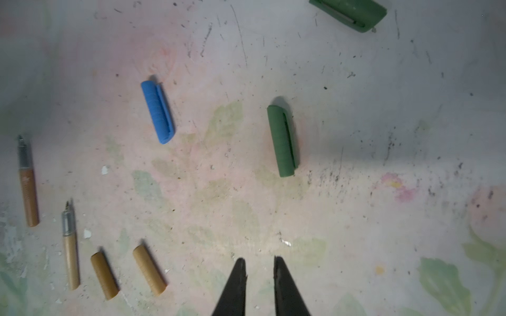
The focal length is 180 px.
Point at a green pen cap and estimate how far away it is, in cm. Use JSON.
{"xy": [282, 141], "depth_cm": 14.9}
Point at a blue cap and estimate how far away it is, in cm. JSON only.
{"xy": [158, 112], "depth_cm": 17.8}
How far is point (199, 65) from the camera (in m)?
0.171
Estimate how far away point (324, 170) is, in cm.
15.5
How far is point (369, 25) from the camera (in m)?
0.128
